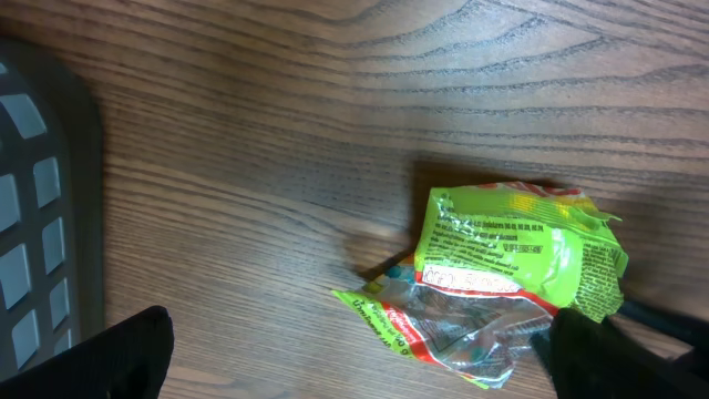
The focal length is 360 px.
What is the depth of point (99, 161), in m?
0.209
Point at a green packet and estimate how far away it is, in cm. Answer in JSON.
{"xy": [521, 256], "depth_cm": 16.2}
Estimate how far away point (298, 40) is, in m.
0.179
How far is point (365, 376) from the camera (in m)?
0.271
